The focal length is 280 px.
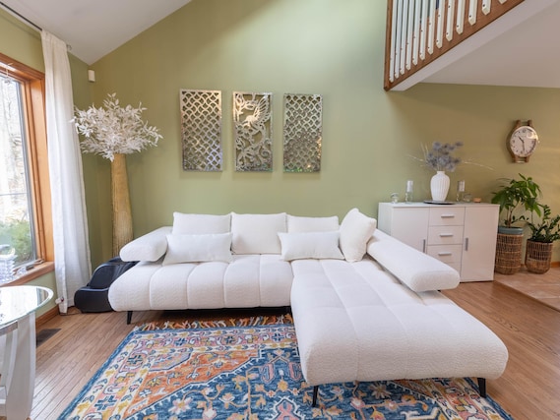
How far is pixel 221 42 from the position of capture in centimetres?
302

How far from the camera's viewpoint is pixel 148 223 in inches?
127

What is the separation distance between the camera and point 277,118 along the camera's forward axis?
3106 millimetres

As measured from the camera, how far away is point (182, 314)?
2457mm

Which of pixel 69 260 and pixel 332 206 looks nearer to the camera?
pixel 69 260

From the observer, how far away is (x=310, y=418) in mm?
1370

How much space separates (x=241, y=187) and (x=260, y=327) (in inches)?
62.1

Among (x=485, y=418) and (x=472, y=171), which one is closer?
(x=485, y=418)

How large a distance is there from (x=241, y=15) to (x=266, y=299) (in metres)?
2.95

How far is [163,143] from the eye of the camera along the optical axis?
3097 millimetres

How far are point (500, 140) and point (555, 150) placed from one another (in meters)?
0.82

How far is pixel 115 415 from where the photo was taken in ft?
4.66

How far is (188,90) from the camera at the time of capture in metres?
3.02

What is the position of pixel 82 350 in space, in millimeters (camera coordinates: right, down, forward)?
(-1372, 980, 1980)

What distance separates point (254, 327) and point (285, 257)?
0.66 meters

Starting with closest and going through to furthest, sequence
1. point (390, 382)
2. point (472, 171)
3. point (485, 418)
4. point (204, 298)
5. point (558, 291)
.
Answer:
point (485, 418) → point (390, 382) → point (204, 298) → point (558, 291) → point (472, 171)

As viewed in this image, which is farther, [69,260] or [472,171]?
[472,171]

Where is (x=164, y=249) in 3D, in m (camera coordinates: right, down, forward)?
(-1.00, 0.35, 2.46)

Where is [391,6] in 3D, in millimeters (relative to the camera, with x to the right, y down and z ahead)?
(1233, -2248, 2988)

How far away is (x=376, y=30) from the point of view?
3.11 m

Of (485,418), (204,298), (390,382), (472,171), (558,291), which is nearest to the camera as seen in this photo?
(485,418)

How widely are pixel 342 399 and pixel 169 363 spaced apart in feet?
3.59

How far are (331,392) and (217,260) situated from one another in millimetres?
1418
